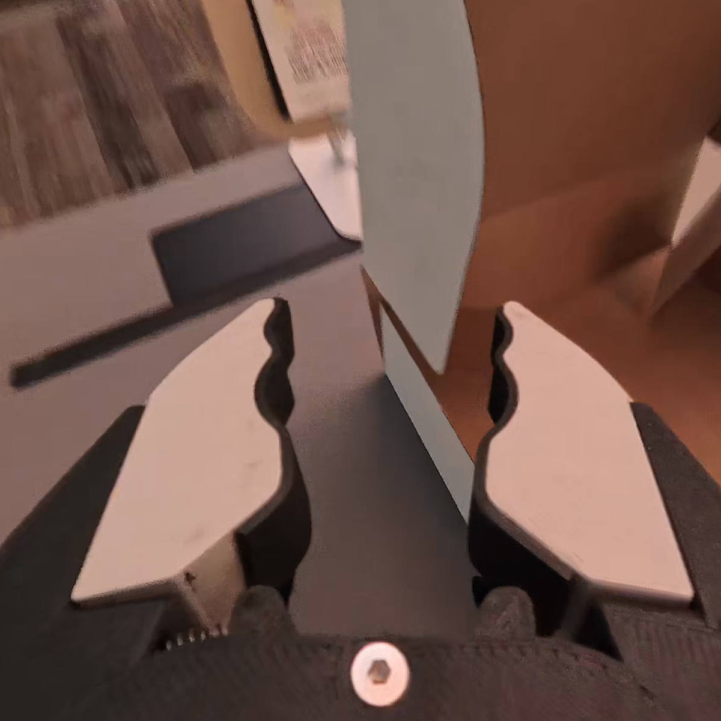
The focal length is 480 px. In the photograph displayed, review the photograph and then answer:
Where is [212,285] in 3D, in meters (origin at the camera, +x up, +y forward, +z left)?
(0.071, 0.455, 0.135)

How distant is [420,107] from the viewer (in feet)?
0.52

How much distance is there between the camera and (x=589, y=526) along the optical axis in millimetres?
68

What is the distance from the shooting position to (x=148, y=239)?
1.592 ft

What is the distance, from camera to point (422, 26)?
0.14m

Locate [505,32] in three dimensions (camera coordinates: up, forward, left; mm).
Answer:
(151, 211, -67)

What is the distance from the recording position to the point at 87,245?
1.598 feet

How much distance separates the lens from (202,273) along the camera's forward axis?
462 millimetres

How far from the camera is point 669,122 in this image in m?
0.32

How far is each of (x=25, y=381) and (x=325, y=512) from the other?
273 mm

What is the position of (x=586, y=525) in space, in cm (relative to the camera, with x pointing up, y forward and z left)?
(-2.3, 6.8, -3.2)

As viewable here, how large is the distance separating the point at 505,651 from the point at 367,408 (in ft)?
1.10

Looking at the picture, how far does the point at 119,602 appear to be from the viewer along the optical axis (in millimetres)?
64

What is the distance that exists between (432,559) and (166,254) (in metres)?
0.36

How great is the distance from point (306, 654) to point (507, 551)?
31 mm

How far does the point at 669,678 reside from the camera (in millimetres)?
52
